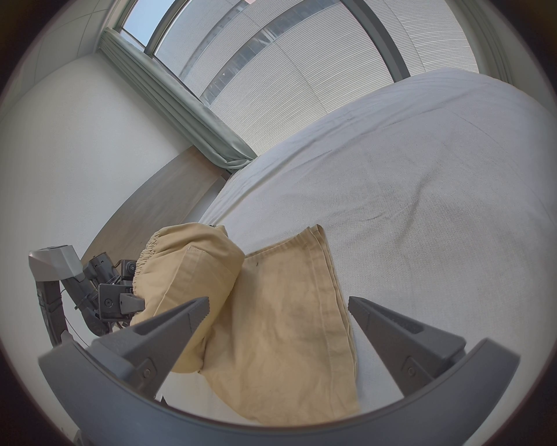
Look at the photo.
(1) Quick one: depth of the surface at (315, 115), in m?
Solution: The camera is 0.961 metres from the surface at (315, 115).
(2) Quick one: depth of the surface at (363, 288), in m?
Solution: The camera is 0.146 metres from the surface at (363, 288).
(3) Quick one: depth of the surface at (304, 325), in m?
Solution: The camera is 0.161 metres from the surface at (304, 325).
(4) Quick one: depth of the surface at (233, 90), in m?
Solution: The camera is 0.917 metres from the surface at (233, 90).
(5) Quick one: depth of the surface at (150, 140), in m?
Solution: The camera is 0.897 metres from the surface at (150, 140).
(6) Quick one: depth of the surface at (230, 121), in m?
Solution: The camera is 1.114 metres from the surface at (230, 121).
